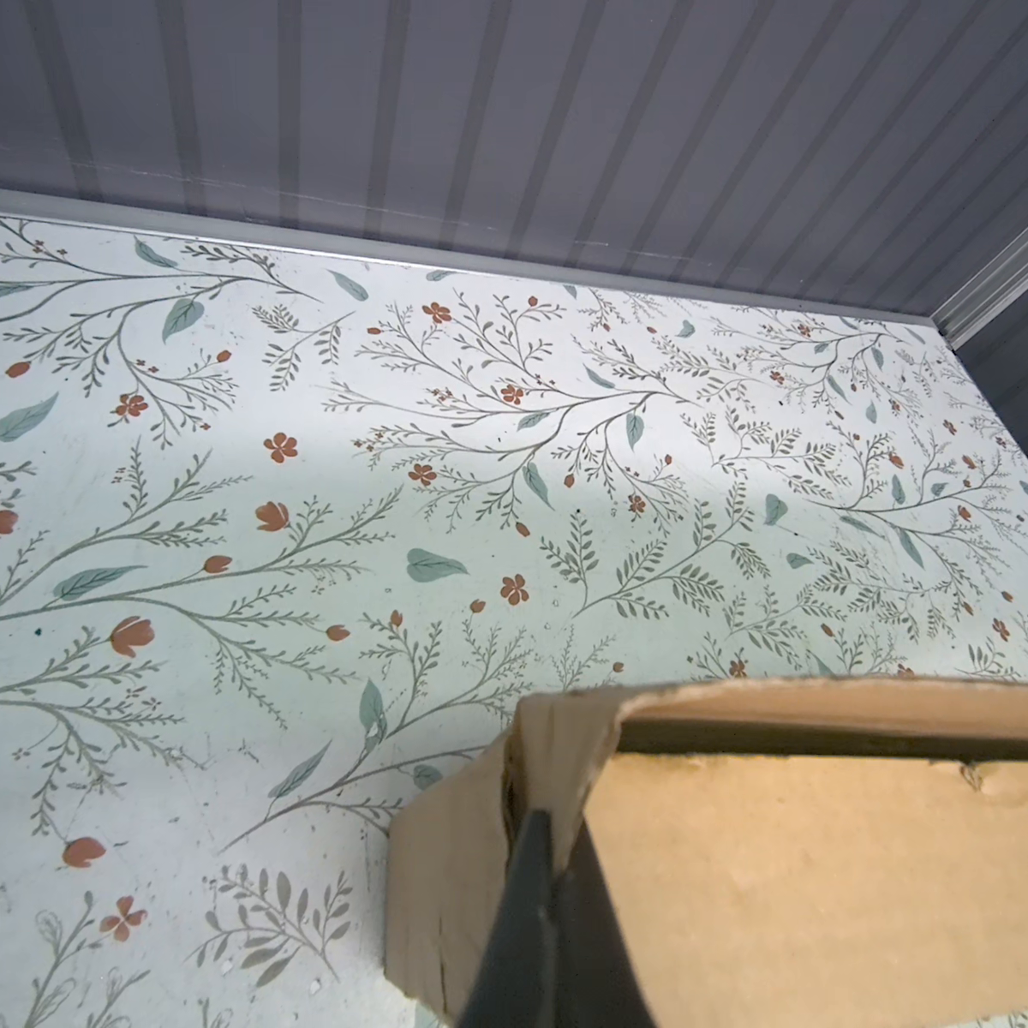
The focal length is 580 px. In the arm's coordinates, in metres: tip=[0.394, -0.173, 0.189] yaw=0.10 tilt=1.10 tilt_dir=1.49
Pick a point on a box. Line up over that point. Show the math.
Box: at (879, 851)
Where the gripper would land: (426, 895)
Error right in the picture ≈ 0.085 m
Error up in the picture ≈ 0.003 m
Picture right, in the arm's axes = (cos(yaw), sin(yaw)) = (cos(0.10), sin(0.10)) = (0.995, 0.100)
Picture up, in the arm's axes = (-sin(yaw), cos(yaw)) = (-0.100, 0.995)
Move = error right × picture right + error up × picture up = 0.085 × (0.995, 0.100) + 0.003 × (-0.100, 0.995) = (0.084, 0.011) m
New position = tip + move = (0.394, -0.173) + (0.084, 0.011) = (0.478, -0.162) m
Distance to move = √(0.084² + 0.011²) = 0.085 m
Lined up before the move (within 0.02 m)? 0.085 ≥ 0.02, so no
